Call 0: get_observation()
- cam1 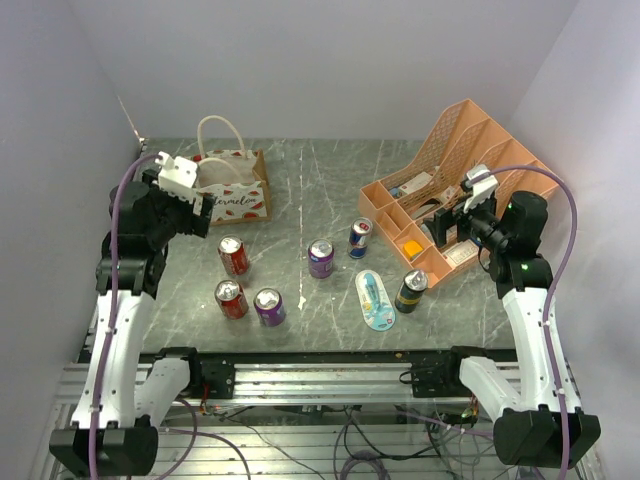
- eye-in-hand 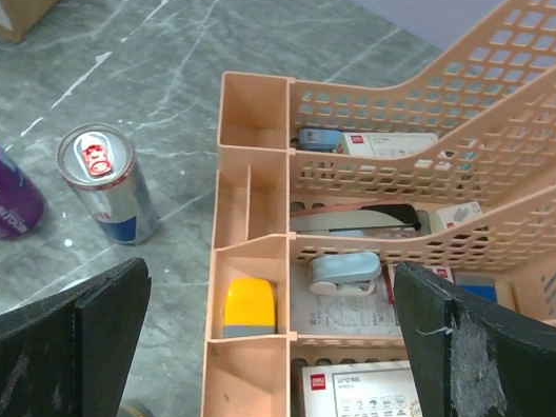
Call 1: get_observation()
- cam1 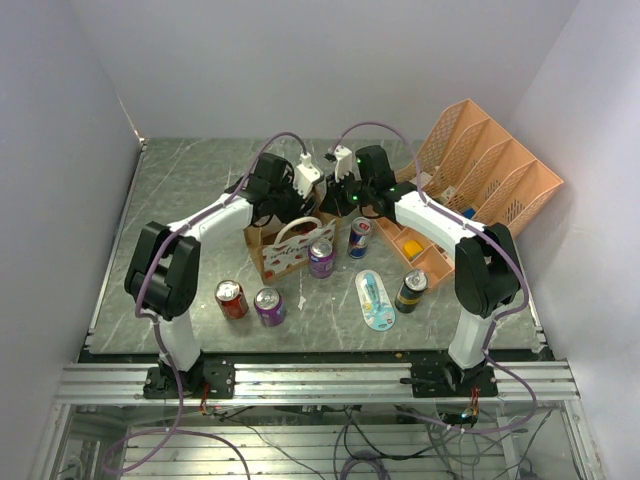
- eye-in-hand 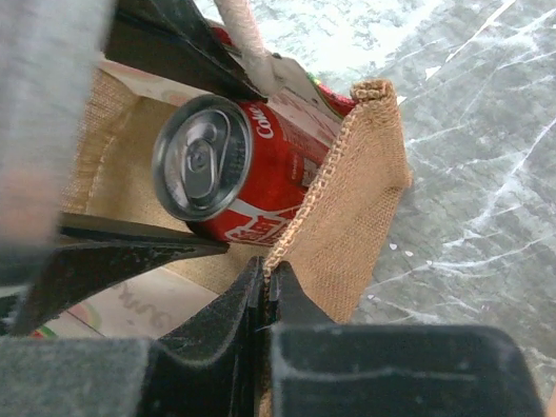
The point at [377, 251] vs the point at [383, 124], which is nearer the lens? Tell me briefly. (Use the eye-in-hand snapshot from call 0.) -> The point at [377, 251], it seems.
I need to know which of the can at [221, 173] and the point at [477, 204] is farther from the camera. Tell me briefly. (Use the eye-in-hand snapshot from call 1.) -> It would be the point at [477, 204].
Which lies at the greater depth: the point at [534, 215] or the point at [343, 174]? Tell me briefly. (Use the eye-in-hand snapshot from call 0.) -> The point at [343, 174] lies farther out.
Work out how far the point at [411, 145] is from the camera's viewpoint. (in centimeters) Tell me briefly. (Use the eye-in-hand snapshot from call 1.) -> Around 27 centimeters.
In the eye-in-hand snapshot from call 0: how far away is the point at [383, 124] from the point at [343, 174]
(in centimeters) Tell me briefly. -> Around 10 centimeters, point to point.
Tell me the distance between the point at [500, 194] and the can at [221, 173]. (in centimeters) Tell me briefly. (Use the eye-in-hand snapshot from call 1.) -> Roughly 18 centimeters.
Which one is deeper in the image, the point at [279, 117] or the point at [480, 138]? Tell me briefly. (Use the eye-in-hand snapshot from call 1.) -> The point at [480, 138] is further.
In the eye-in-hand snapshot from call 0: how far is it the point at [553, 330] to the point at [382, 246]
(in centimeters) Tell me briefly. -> Around 28 centimeters.
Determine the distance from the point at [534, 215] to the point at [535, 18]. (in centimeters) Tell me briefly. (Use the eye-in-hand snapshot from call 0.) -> approx 17 centimeters
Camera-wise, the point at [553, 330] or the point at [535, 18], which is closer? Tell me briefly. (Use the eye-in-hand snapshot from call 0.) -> The point at [553, 330] is closer to the camera.
